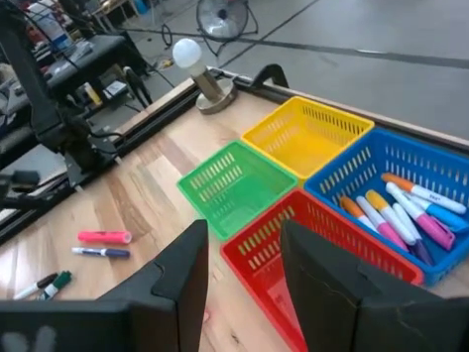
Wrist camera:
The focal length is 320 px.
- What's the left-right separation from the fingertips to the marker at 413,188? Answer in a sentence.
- For the fingers to line up with the marker at 413,188, the hand should shift 20 cm right.
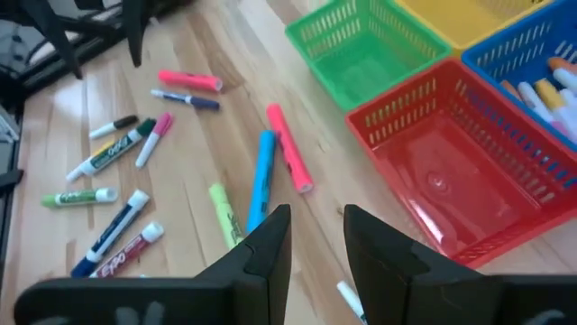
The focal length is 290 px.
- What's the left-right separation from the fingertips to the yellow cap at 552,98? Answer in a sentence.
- For the fingers to line up with the yellow cap at 552,98, the hand should shift 22 cm right.
